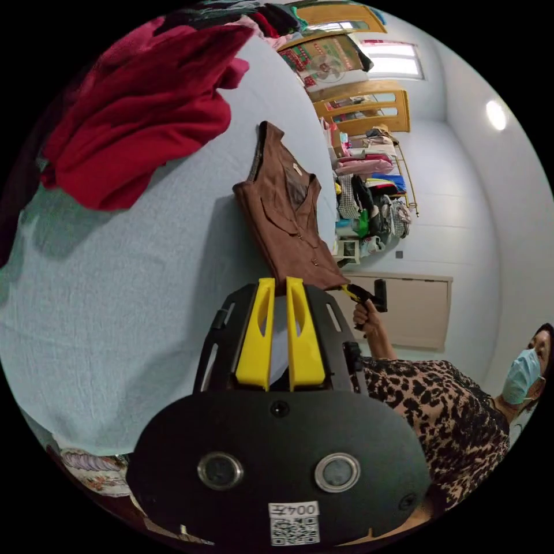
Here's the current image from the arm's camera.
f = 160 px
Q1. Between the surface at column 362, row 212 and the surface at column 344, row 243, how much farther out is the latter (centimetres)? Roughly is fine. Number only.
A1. 44

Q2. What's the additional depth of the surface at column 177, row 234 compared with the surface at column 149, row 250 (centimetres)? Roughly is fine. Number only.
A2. 3

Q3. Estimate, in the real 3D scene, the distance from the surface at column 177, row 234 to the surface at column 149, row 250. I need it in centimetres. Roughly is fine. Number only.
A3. 4

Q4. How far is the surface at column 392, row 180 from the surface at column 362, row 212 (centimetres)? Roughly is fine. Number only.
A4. 82

